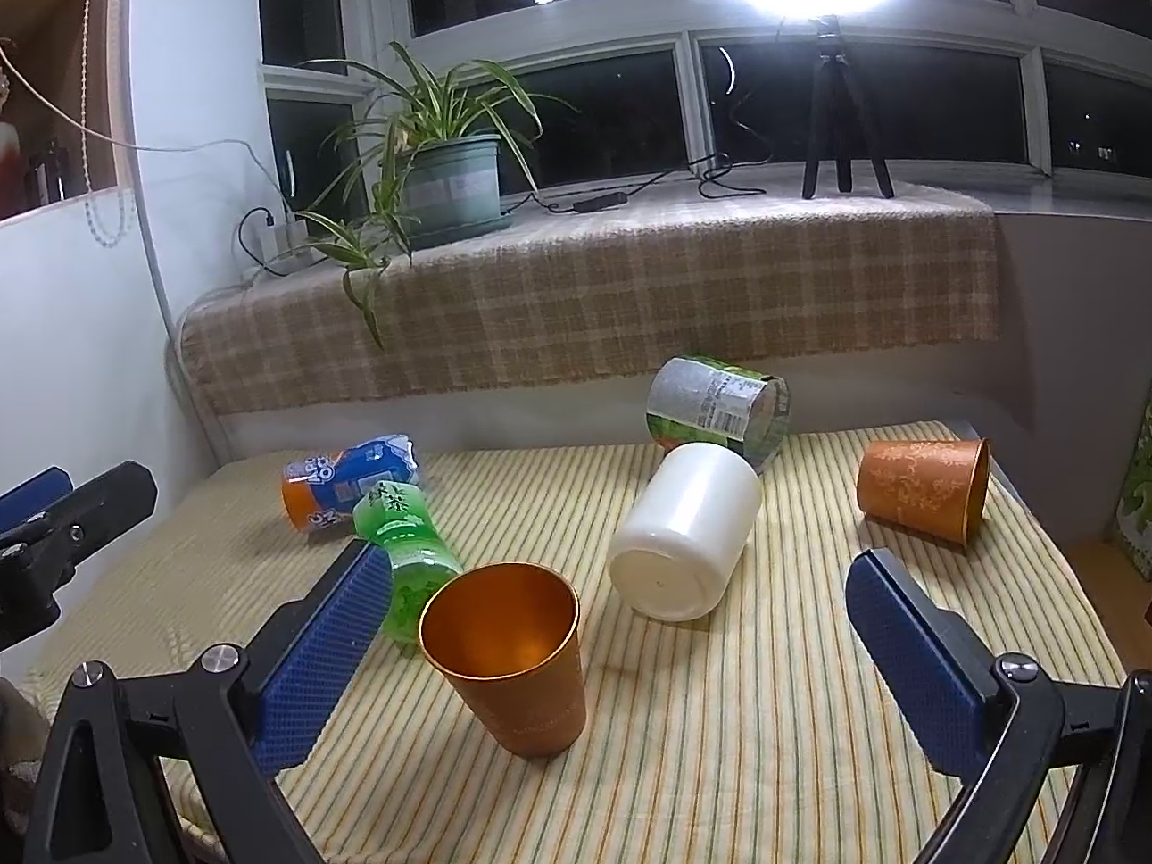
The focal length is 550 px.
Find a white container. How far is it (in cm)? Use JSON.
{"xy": [677, 546], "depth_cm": 27.2}
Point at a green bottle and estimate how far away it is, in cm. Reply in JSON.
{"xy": [394, 519], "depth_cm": 32.3}
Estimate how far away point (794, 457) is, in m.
0.43
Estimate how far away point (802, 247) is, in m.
0.42
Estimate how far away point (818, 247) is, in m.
0.42
